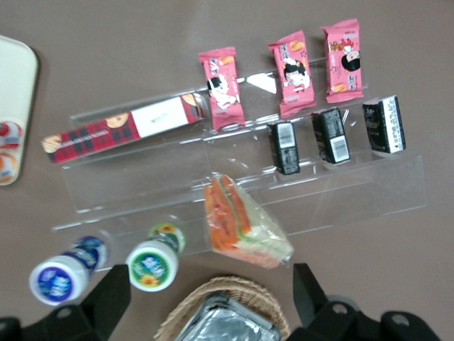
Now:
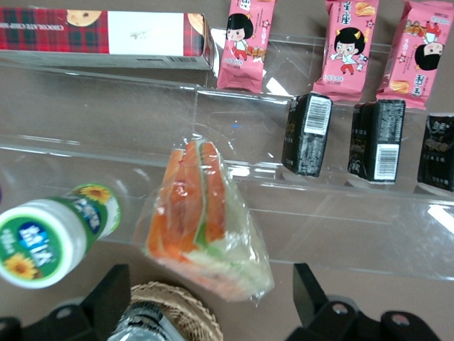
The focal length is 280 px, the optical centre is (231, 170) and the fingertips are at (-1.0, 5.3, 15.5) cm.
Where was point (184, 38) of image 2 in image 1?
[185, 112]
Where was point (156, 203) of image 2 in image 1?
[210, 223]
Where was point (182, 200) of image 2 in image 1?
[223, 218]
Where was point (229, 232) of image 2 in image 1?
[253, 226]
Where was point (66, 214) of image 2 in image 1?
[161, 245]
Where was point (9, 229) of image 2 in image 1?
[138, 262]
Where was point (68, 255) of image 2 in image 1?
[171, 267]
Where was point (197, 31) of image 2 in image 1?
[192, 104]
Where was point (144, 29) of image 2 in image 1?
[158, 115]
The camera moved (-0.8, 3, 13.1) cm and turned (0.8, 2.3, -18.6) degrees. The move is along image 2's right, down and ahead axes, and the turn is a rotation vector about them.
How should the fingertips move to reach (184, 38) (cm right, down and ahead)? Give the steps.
Match in image 1: (185, 112)
Lens distortion: small
Without the rotation = (185, 112) rotated by (-0.8, -2.3, 18.6) degrees = (194, 102)
Disparity in y = 102 - 38 = 64 px
Pixels from centre = 102 - 170 = -68 px
Depth = (focal length * move down - pixels from centre * move ahead) / disparity = (280 * 3 - (-68) * 13.1) / 64 = (840 - (-890.8)) / 64 = 1730.8 / 64 = 27.0 cm
Right of the camera = (x - centre x) * depth / focal length = (184 - 231) * 27.0 / 280 = -4.5 cm
Down from the camera = (y - centre y) * depth / focal length = (38 - 170) * 27.0 / 280 = -12.7 cm
Offset = (right, down, depth) - fingertips = (-4.5, -12.7, 27.0) - (-1.0, 5.3, 15.5) = (-3.5, -18.0, 11.5) cm
Would closing now pinch that exact spot? no
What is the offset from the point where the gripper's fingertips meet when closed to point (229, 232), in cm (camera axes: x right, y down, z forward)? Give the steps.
Match in image 1: (253, 226)
Lens distortion: small
Without the rotation = (253, 226) rotated by (-0.8, -2.3, 18.6) degrees = (222, 232)
Disparity in x = 222 - 229 = -7 px, too small to triangulate
Estimated depth: about 15.3 cm
Right of the camera = (x - centre x) * depth / focal length = (229 - 231) * 15.3 / 280 = -0.1 cm
Down from the camera = (y - centre y) * depth / focal length = (232 - 170) * 15.3 / 280 = 3.4 cm
Offset = (right, down, depth) - fingertips = (-0.1, 3.4, 15.3) - (-1.0, 5.3, 15.5) = (0.9, -1.9, -0.2) cm
Would closing now pinch that exact spot? no
